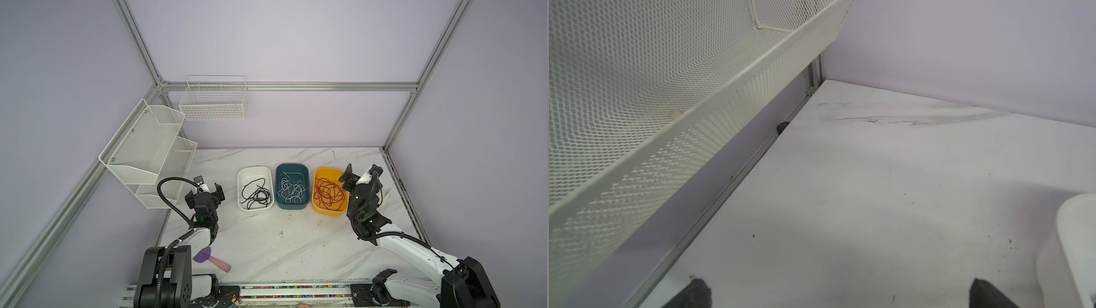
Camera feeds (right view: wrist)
Input: teleop check: sideways distance from claw to the white bin near <1080, 240>?
[a] 20.8 centimeters right
[b] 20.8 centimeters left
Output: a
Input: Let me know the depth of the white bin near <1080, 240>.
[a] 22.4 centimeters
[b] 12.2 centimeters
Output: a
